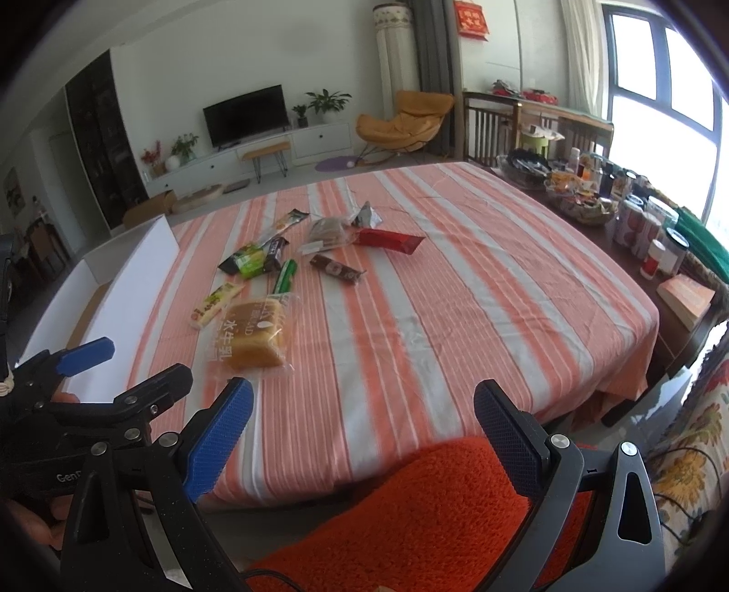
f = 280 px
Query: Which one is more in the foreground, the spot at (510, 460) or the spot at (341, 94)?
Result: The spot at (510, 460).
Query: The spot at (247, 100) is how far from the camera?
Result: ~213.5 centimetres.
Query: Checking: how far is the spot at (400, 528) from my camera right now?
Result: ~13.3 centimetres.
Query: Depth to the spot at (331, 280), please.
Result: ~39.7 centimetres.
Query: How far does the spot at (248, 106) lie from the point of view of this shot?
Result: ~217.4 centimetres.
